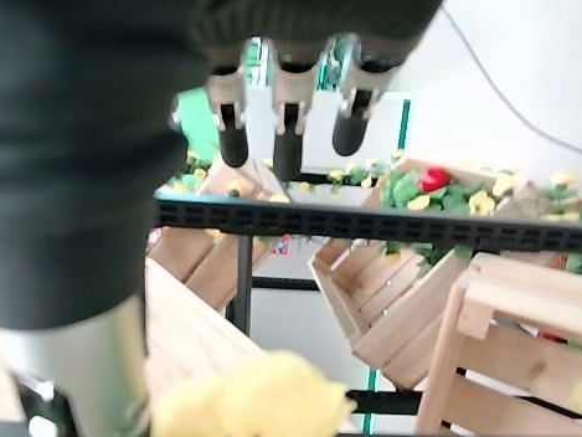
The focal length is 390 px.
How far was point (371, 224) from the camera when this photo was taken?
1.623 ft

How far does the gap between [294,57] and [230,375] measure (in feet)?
0.355

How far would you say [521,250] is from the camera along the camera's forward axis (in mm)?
520

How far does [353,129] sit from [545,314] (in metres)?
0.259

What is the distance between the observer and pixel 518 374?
1.648 feet

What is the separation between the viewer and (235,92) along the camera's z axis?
0.172 meters

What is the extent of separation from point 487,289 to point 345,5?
35.2 centimetres

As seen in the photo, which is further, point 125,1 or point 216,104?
point 216,104

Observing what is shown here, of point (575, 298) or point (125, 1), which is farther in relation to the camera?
point (575, 298)

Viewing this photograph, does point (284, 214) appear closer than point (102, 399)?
No

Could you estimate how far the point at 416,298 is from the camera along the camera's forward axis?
75.2 centimetres

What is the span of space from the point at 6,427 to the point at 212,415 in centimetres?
5.5

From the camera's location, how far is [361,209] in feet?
1.651

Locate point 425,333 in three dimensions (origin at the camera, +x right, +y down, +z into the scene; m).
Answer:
(0.247, 0.216, 0.762)

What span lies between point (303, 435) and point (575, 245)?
56.2cm

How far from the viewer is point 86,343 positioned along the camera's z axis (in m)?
0.057

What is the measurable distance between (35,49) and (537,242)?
57.9cm

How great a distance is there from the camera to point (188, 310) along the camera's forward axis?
0.812ft

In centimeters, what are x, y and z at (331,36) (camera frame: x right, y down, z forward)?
(0.8, -3.6, 8.5)

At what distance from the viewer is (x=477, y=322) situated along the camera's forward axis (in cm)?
36.6

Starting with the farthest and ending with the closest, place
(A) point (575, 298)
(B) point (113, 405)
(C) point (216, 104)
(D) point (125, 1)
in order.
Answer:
(A) point (575, 298), (C) point (216, 104), (B) point (113, 405), (D) point (125, 1)

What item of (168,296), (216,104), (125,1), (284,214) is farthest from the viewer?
(284,214)

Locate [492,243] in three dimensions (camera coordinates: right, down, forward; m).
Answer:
(0.237, 0.033, 0.513)
